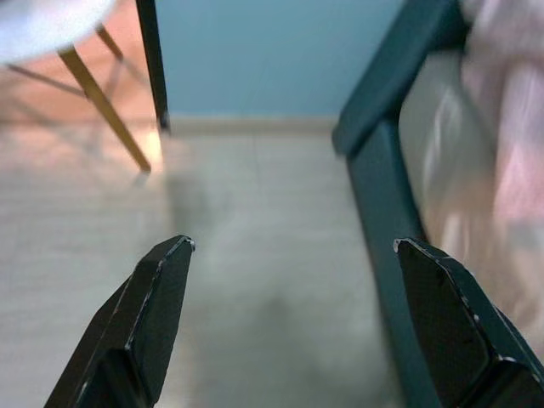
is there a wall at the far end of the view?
Yes, there is.
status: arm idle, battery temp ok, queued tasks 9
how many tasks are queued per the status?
There are 9 tasks queued.
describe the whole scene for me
A gripper points down at a pale floor with a blue wall at the back. A dark teal piece of furniture runs along the right, with clear plastic and something pinkish on it. At the upper left is part of a white round-edged stool or table with slim wooden-looking legs, near a warm orange glow.
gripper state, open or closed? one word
Open
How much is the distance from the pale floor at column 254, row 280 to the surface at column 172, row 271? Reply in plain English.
My estimate is 74.3 cm.
